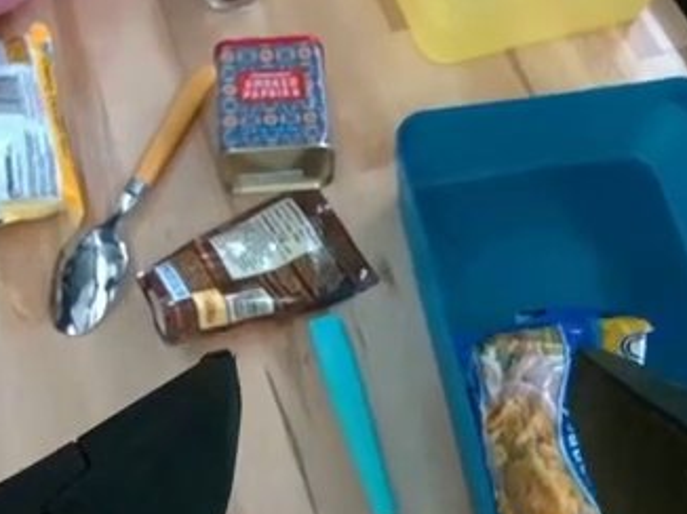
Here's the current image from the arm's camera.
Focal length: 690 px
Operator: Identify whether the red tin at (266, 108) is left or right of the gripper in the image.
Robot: left
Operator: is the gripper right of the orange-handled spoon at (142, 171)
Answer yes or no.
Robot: yes
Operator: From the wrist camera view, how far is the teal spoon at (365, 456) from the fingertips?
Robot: roughly 25.6 cm
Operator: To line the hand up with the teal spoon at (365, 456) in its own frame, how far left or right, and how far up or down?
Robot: left by 0.6 cm / down by 15.7 cm
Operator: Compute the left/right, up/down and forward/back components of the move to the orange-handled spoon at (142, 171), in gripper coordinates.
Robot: left by 13.9 cm / down by 3.3 cm / forward by 30.9 cm
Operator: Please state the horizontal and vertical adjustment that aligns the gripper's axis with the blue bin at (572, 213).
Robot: right by 12.1 cm / down by 6.0 cm
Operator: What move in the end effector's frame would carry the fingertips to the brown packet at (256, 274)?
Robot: left by 6.6 cm / down by 8.0 cm / forward by 26.0 cm
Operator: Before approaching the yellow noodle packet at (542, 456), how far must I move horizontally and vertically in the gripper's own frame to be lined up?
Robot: right by 7.9 cm / down by 14.5 cm
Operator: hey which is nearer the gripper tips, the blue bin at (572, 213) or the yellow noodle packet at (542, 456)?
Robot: the yellow noodle packet
